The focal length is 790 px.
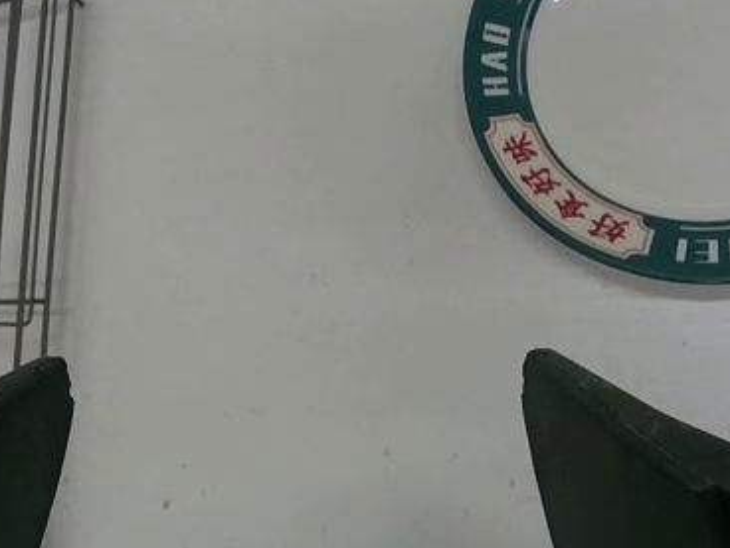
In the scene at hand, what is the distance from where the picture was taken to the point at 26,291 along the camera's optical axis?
1.530 feet

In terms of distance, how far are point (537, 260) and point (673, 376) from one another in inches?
2.93

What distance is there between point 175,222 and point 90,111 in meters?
0.10

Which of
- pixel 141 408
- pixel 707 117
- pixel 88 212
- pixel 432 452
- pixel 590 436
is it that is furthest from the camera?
pixel 88 212

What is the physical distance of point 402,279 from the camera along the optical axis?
1.231 feet

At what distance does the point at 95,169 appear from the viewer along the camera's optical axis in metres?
0.46

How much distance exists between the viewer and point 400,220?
0.38 m

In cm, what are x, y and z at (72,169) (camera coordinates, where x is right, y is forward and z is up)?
(-17.8, 46.3, 6.4)

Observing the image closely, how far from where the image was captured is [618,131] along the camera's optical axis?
0.34 m

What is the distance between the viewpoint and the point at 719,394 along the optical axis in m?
0.32

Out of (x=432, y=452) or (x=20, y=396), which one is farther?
(x=432, y=452)

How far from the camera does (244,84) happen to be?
424 mm

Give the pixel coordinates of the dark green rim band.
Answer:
(715, 48)

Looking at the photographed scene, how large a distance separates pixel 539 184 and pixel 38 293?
30.2 centimetres

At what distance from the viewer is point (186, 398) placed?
0.41m

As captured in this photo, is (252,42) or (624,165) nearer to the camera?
(624,165)

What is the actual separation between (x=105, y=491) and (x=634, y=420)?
0.38 metres

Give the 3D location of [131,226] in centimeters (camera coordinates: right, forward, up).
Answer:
(-13.4, 44.1, 2.7)
